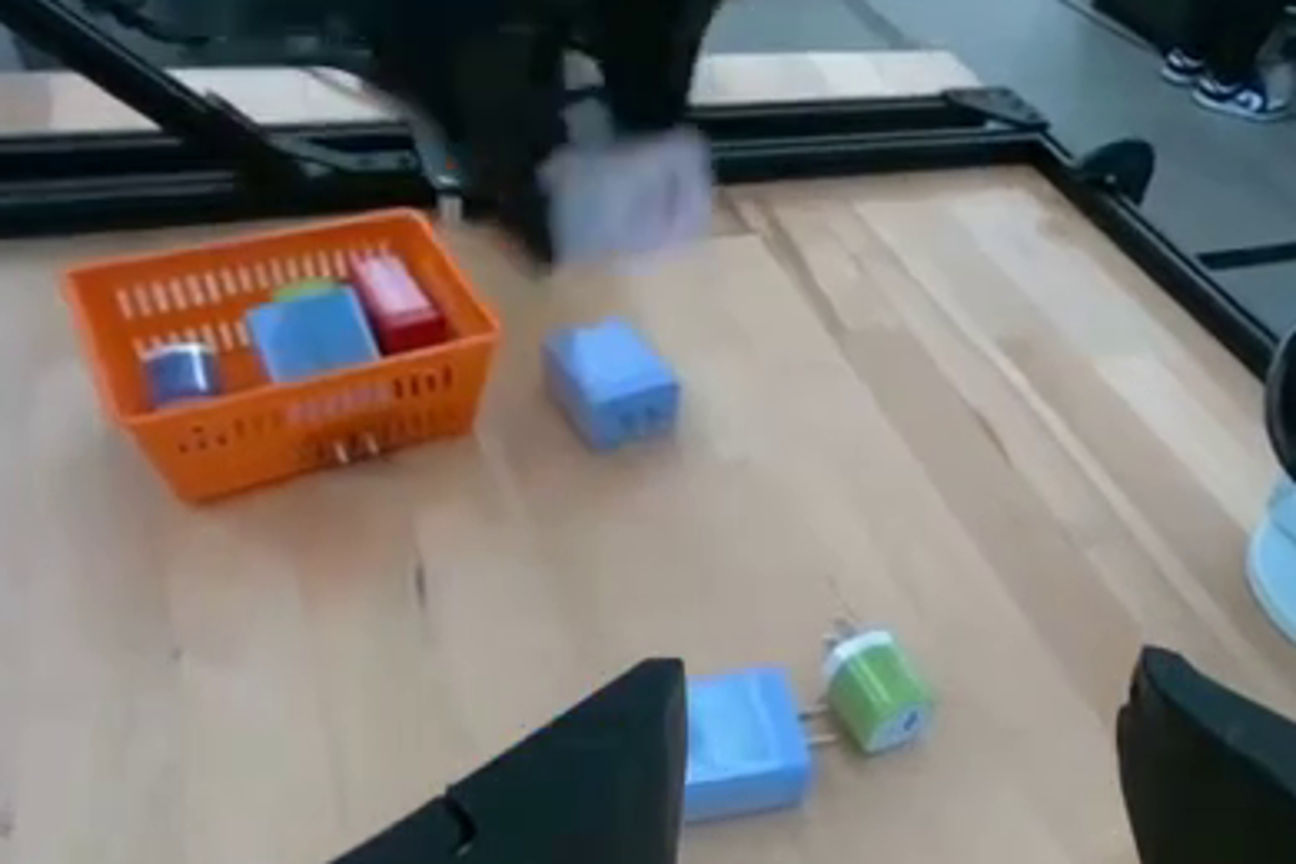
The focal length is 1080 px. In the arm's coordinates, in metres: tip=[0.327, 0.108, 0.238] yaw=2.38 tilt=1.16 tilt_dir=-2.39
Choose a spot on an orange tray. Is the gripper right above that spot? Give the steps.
Orange tray: pixel (287, 350)
Going straight down, the gripper lands: below the image
Error right in the image ≈ -0.206 m
Error up in the image ≈ 0.300 m
Image right, in the arm's axes = (cos(yaw), sin(yaw)) = (cos(2.38), sin(2.38)) = (-0.724, 0.690)
Image up, in the arm's axes = (-sin(yaw), cos(yaw)) = (-0.690, -0.724)
Move = error right · image right + error up · image up = -0.206 · (-0.724, 0.690) + 0.300 · (-0.690, -0.724) = (-0.058, -0.359) m
New position = tip + move = (0.327, 0.108) + (-0.058, -0.359) = (0.269, -0.251) m
Length of the move = √((-0.058)² + (-0.359)²) = 0.364 m
Lined up (within 0.02 m)? 0.364 ≥ 0.02, so no
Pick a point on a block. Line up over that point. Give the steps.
Block: pixel (626, 187)
Going straight down, the gripper lands: below the image
Error right in the image ≈ -0.056 m
Error up in the image ≈ 0.215 m
Image right, in the arm's axes = (cos(yaw), sin(yaw)) = (cos(2.38), sin(2.38)) = (-0.724, 0.690)
Image up, in the arm's axes = (-sin(yaw), cos(yaw)) = (-0.690, -0.724)
Move = error right · image right + error up · image up = -0.056 · (-0.724, 0.690) + 0.215 · (-0.690, -0.724) = (-0.108, -0.194) m
New position = tip + move = (0.327, 0.108) + (-0.108, -0.194) = (0.219, -0.086) m
Length of the move = √((-0.108)² + (-0.194)²) = 0.222 m
Lined up already (within 0.02 m)? 0.222 ≥ 0.02, so no
